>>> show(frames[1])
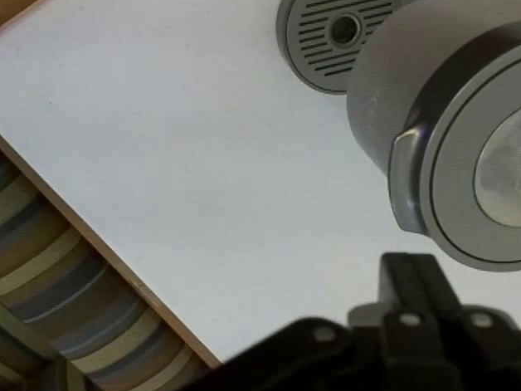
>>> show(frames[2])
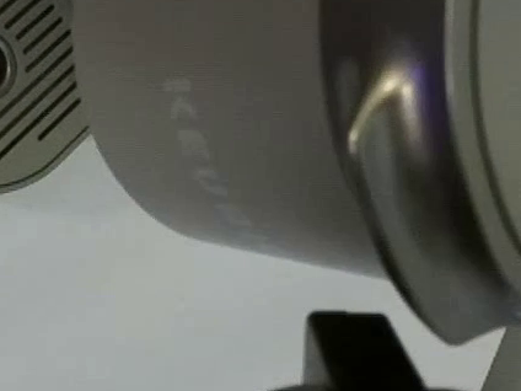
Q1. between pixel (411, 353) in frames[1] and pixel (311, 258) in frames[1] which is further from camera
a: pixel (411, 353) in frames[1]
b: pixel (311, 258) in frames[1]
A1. b

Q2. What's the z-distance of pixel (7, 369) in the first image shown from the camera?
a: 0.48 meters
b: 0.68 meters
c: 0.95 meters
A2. c

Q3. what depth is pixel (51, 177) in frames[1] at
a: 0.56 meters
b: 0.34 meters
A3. a

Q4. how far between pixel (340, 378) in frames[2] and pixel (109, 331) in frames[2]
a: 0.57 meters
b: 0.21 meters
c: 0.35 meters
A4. c

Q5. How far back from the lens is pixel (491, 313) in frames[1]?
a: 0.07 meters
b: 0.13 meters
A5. b

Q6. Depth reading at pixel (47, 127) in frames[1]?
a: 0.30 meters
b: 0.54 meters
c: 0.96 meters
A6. b

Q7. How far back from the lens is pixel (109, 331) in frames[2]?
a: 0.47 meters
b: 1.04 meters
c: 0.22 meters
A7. a

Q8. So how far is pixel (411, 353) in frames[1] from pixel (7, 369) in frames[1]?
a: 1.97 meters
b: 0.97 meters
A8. b

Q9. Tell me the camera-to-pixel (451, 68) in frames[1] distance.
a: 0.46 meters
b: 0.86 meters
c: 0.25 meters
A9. c

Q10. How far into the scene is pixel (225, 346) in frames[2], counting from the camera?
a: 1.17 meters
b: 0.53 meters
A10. b

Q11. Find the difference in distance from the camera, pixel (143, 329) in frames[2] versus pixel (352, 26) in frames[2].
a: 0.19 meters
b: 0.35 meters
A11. b

